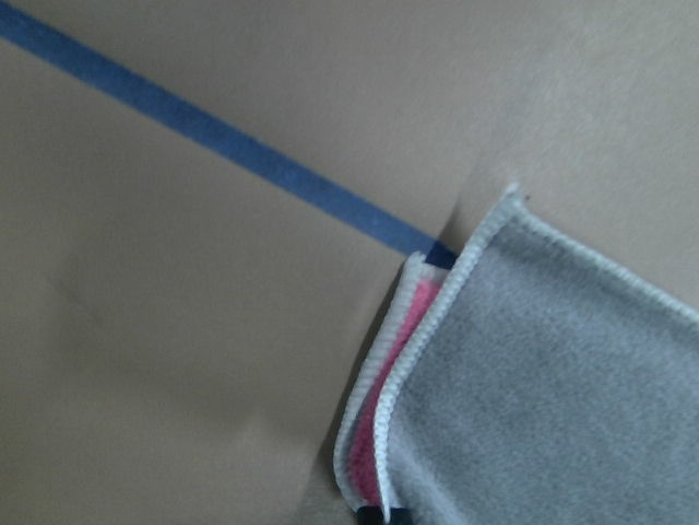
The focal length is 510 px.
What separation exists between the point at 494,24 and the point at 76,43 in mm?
139

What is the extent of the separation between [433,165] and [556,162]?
0.047 metres

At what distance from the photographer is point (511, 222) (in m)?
0.180

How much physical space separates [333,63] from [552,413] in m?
0.147

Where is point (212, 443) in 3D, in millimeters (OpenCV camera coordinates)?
(-45, 59, 168)

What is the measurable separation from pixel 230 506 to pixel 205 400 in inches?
1.45

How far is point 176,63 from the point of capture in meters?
0.163

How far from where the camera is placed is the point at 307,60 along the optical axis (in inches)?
6.68

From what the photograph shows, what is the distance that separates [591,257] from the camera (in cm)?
18.5

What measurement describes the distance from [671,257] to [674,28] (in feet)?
0.283

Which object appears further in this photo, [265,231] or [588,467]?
[588,467]

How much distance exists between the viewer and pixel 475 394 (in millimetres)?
181

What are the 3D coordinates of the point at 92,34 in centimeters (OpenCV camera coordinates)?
(-8.1, -7.3, 15.9)

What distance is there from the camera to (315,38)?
170 mm

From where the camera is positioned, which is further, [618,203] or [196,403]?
[618,203]

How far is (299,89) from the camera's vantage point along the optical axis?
0.556 feet

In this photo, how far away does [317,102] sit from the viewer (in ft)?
0.560

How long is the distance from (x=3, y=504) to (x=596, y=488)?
0.675ft

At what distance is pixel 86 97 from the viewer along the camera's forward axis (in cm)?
15.9

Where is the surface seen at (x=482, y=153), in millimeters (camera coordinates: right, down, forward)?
(47, -40, 180)
